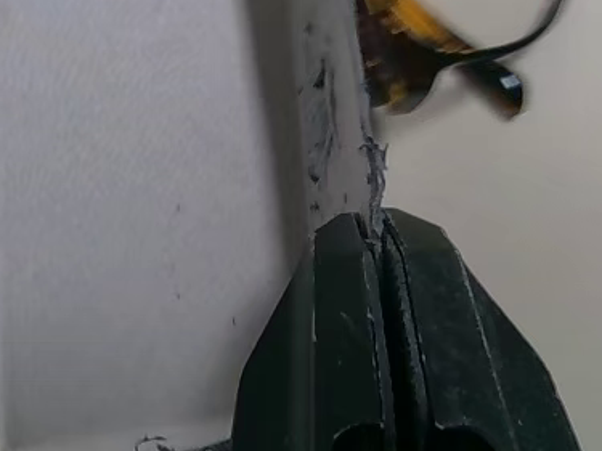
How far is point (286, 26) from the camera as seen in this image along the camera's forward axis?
0.117 meters

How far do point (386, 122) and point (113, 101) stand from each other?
0.049m

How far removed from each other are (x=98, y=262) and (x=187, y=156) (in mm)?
24

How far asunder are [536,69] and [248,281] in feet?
0.213

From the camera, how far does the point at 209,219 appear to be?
112mm

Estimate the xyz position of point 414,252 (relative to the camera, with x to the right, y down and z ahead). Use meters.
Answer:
(0.013, 0.003, 0.075)

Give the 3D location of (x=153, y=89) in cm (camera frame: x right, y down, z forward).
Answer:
(-2.7, -2.5, 11.4)

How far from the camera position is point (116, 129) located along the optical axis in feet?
0.370

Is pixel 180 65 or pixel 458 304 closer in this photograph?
pixel 458 304

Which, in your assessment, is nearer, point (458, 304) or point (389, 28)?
point (458, 304)

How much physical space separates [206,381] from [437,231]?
0.052 meters

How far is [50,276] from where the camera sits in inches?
4.34

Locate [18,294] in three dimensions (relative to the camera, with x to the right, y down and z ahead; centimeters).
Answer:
(-4.8, 1.2, 11.0)

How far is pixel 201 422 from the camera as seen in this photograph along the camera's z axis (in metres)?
0.109

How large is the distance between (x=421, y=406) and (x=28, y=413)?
0.073m

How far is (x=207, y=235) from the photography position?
11.2 cm

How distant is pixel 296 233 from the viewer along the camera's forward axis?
11.3cm

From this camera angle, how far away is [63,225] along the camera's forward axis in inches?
4.39

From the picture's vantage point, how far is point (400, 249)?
0.076 meters

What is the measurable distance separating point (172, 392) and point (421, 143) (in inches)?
2.39
